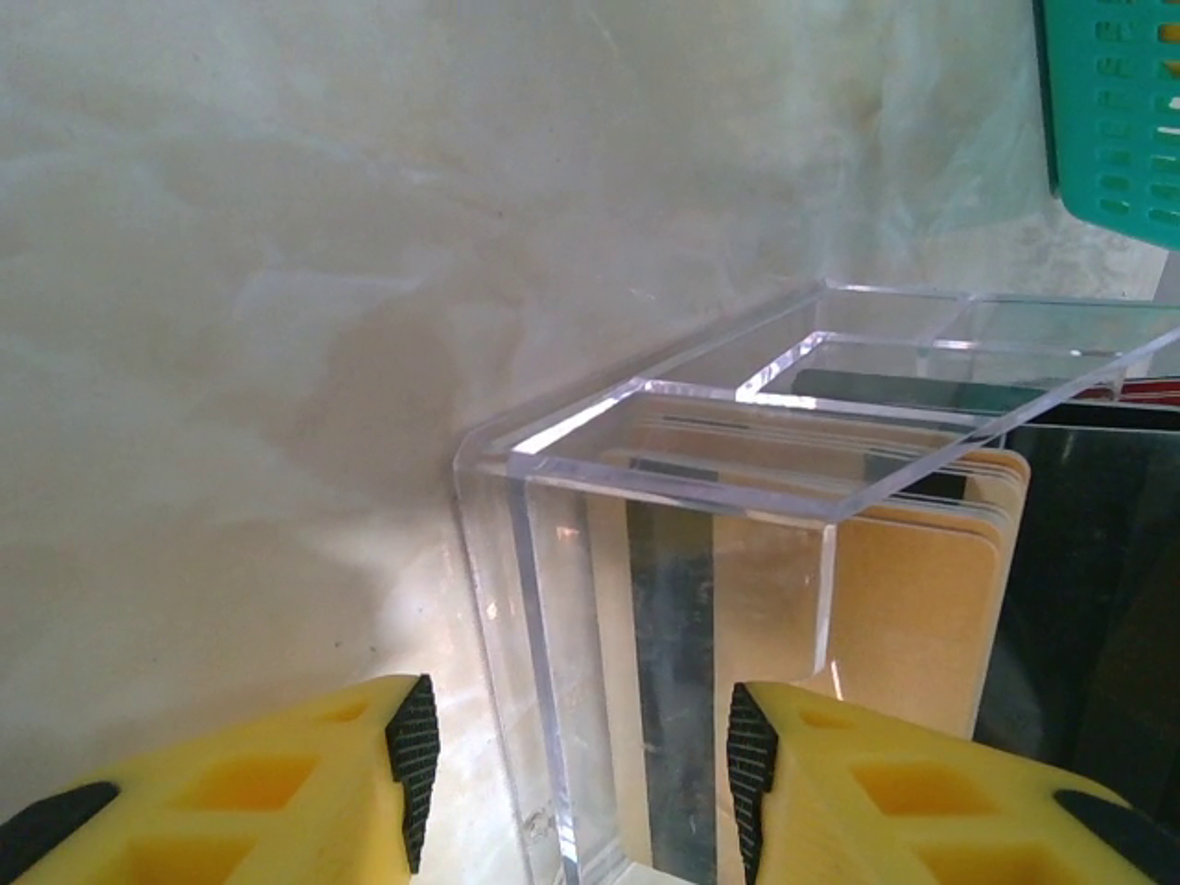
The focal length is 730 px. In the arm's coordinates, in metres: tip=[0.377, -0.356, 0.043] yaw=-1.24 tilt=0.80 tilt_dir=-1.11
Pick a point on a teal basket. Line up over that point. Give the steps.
Teal basket: pixel (1109, 50)
Where the gripper would land: (466, 633)
Error right in the image: about 0.185 m
Error up in the image: about 0.096 m
Image right, in the arm's axes = (cos(yaw), sin(yaw)) = (cos(-1.24), sin(-1.24)) = (0.325, -0.946)
Image up, in the arm's axes = (-sin(yaw), cos(yaw)) = (0.946, 0.325)
Move = error right * image right + error up * image up = 0.185 * (0.325, -0.946) + 0.096 * (0.946, 0.325) = (0.151, -0.144) m
Target = tip + move = (0.377, -0.356) + (0.151, -0.144) = (0.528, -0.500) m
Length of the move = sqrt(0.151^2 + (-0.144)^2) = 0.209 m
Already lined up (within 0.02 m)? 0.209 >= 0.02, so no
